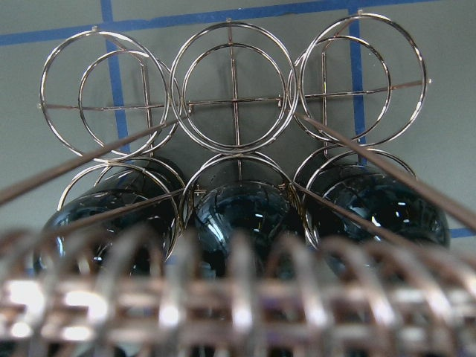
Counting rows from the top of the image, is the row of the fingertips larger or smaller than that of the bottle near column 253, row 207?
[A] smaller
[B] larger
[B] larger
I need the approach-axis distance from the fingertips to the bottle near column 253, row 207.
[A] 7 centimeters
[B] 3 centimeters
[B] 3 centimeters
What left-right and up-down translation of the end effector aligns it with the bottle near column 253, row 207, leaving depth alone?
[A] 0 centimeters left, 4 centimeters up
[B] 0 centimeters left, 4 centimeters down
[A] 0 centimeters left, 4 centimeters up
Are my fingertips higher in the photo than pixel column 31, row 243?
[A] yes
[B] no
[B] no
